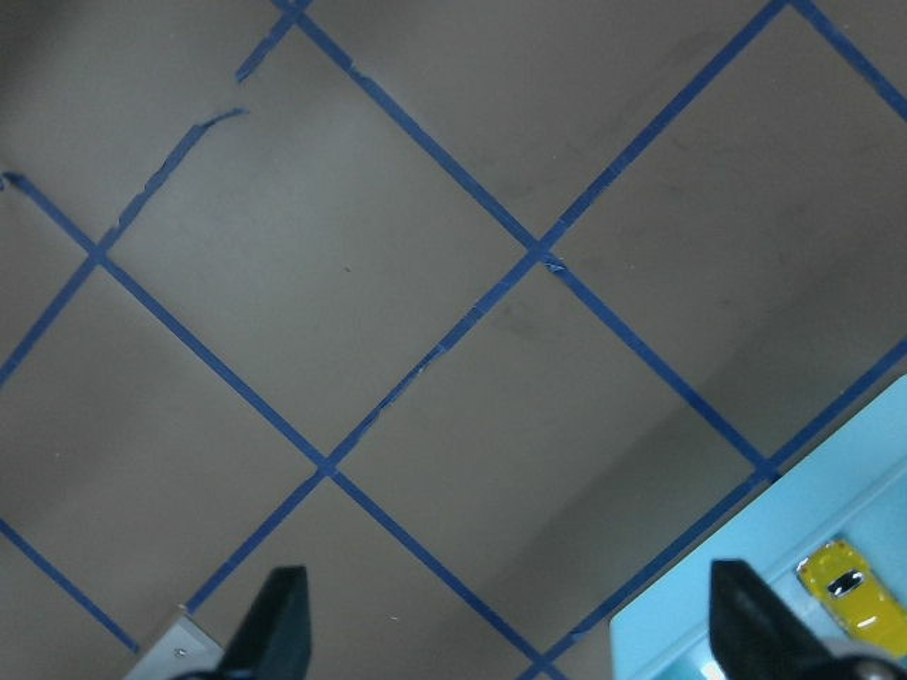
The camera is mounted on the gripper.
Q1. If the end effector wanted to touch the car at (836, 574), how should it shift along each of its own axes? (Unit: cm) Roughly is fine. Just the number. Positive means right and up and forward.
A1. (+26, -14, +30)

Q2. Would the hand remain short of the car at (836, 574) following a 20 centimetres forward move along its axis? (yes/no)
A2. yes

